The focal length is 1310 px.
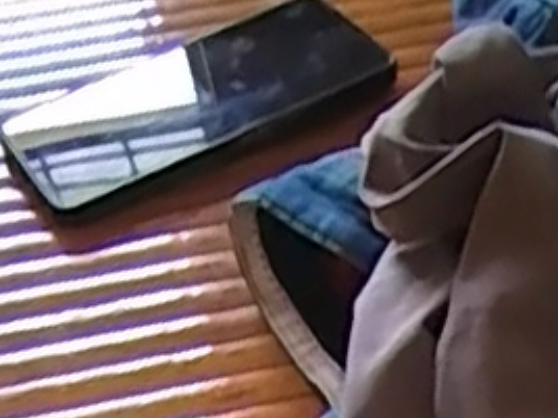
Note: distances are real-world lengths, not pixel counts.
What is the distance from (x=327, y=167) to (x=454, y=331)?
130 mm

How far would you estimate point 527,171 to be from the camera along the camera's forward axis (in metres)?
0.339

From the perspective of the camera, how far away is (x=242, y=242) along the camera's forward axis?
0.489 metres

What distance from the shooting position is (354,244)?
16.93 inches

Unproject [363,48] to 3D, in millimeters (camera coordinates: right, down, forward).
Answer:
(38, -72, 589)

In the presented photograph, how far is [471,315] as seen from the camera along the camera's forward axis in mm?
340

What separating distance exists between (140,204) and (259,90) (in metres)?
0.076

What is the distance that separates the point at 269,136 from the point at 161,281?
79mm

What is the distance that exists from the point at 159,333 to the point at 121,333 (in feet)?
0.048

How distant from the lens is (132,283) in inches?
20.42

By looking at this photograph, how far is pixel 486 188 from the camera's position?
34.3cm

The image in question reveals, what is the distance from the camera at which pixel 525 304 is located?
1.090ft

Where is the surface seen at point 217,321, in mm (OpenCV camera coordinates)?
(-23, 42, 493)

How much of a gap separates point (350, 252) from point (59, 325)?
0.132 m

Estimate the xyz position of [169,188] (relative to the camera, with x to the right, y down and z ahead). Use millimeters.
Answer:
(-45, -8, 537)

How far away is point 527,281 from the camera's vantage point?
1.097 feet

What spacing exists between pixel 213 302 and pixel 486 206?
0.180m

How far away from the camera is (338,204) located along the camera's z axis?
44.8cm
